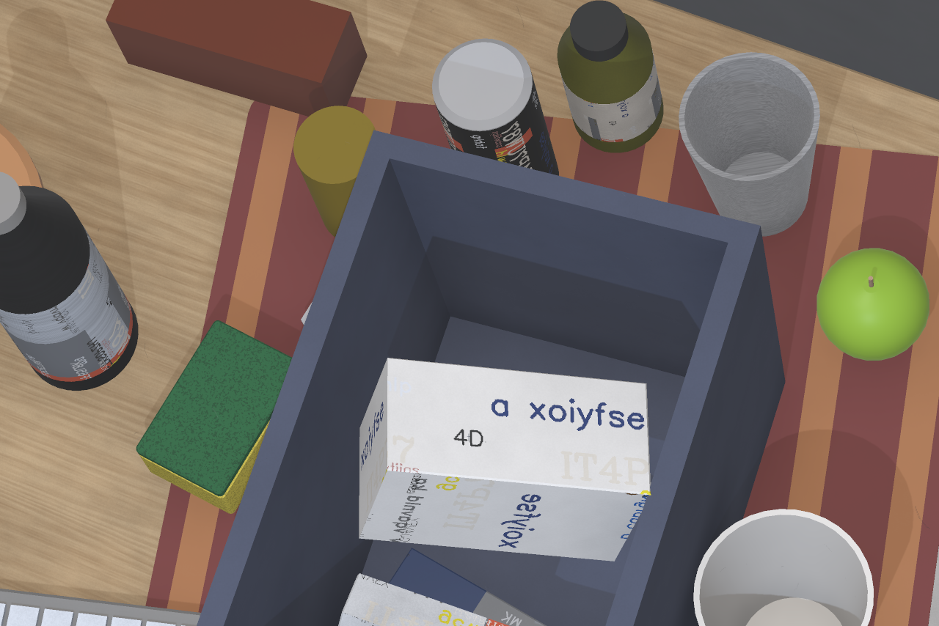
how much further is the cup located at (753, 137) than the box located at (503, 459) from the cam
1: 29 cm 2: 56 cm 3: 40 cm 4: 79 cm
Answer: 1
Report the point-to-point distance between the sponge located at (216, 417) and the cup located at (753, 137).
1: 33 cm 2: 16 cm
Answer: 1
Give the 3D distance separating the surface at (80, 8) and the box located at (503, 459).
1: 52 cm 2: 105 cm
Answer: 1
What's the z-distance of the bottle located at (610, 78) from the camera?
1: 196 cm 2: 48 cm 3: 123 cm 4: 77 cm
Answer: 1
Estimate the distance from the camera to the sponge located at (216, 417).
1: 428 cm 2: 91 cm 3: 42 cm 4: 198 cm
Answer: 4
Depth reading at the surface at (610, 315)?
1: 302 cm 2: 193 cm 3: 474 cm 4: 123 cm
Answer: 2
Range to the surface at (325, 51)?
1: 202 cm 2: 298 cm
Answer: 1
